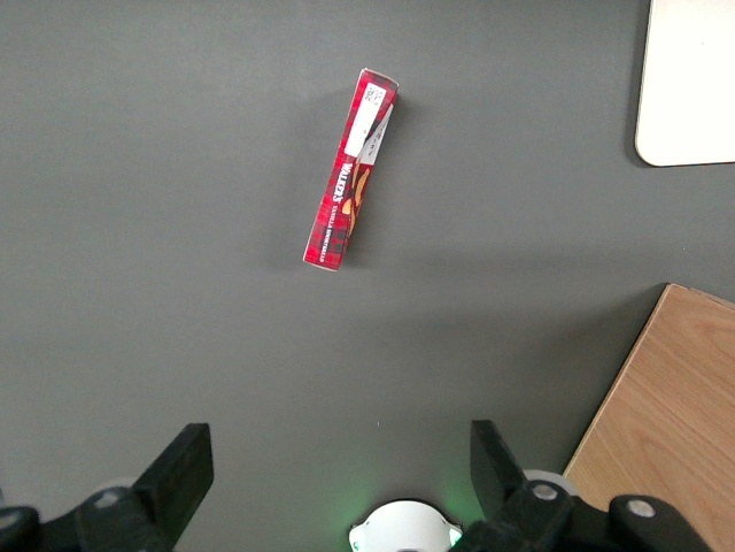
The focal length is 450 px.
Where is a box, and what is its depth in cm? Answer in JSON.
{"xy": [376, 92], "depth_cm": 45.0}
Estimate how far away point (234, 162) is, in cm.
56.9
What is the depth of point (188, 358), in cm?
66.0
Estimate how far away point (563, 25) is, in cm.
51.3
